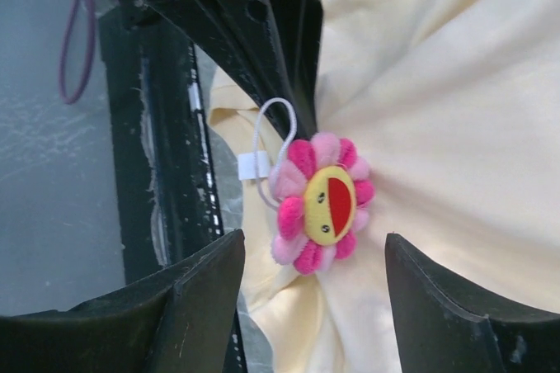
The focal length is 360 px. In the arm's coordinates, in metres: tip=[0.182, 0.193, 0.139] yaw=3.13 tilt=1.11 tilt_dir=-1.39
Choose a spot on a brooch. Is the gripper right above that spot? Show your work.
Brooch: at (327, 202)
Going straight down, the gripper lands at: (340, 246)
Error right in the image ≈ -0.001 m
Error up in the image ≈ 0.020 m
Image right, in the arm's axes = (cos(yaw), sin(yaw)) = (cos(3.13), sin(3.13)) = (-1.000, 0.012)
Image up, in the arm's axes = (-sin(yaw), cos(yaw)) = (-0.012, -1.000)
Move = error right * image right + error up * image up = -0.001 * (-1.000, 0.012) + 0.020 * (-0.012, -1.000) = (0.001, -0.020) m
Target = tip + move = (0.182, 0.193) + (0.001, -0.020) = (0.183, 0.173) m
Length of the move = sqrt(0.001^2 + (-0.020)^2) = 0.02002 m
Lined up (within 0.02 m)? 0.02002 >= 0.02, so no
